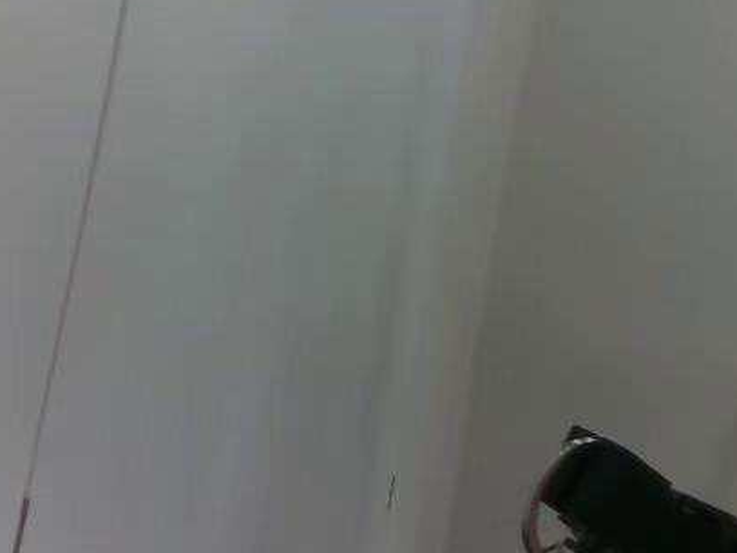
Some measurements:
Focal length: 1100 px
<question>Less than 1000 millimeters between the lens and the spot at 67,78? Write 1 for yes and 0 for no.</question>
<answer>1</answer>
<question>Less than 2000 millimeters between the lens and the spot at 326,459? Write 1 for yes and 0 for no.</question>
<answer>1</answer>
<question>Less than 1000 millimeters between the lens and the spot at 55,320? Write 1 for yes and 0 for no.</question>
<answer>1</answer>
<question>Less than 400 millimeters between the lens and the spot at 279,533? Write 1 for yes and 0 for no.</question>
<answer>0</answer>
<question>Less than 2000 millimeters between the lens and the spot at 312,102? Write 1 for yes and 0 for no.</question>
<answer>1</answer>
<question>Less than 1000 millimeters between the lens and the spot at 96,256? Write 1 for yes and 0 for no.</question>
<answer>1</answer>
